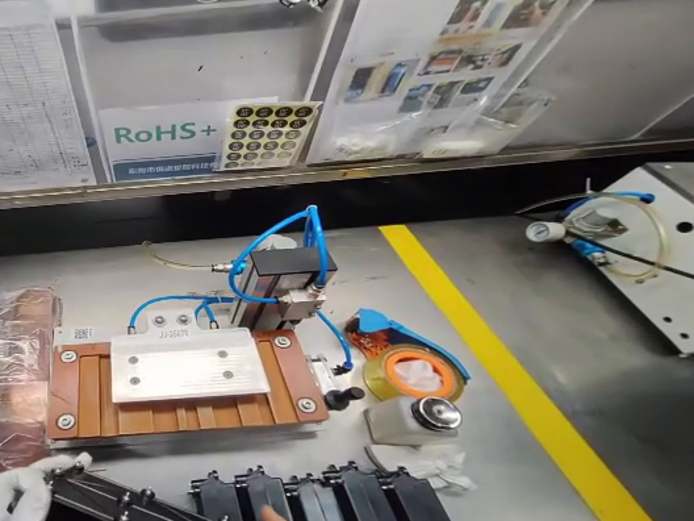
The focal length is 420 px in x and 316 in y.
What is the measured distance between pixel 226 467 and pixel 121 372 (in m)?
0.21

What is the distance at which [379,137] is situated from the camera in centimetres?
62.0

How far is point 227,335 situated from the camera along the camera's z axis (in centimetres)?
49.2

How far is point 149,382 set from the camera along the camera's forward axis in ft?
1.37

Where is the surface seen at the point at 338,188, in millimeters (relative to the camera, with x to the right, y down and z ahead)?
(-32, -445, 2116)

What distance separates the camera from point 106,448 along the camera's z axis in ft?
1.51

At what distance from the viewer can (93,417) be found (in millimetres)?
398

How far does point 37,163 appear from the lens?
433mm

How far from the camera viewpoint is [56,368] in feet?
1.34

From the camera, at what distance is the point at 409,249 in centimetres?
85.0

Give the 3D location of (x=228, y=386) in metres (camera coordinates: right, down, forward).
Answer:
(-0.116, 0.181, 0.450)

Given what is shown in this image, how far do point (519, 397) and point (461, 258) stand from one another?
293 millimetres

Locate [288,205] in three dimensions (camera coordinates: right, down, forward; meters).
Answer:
(-0.266, -0.366, 2.200)

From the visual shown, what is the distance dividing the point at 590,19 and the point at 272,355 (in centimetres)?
84.9

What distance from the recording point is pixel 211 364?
45.8 cm
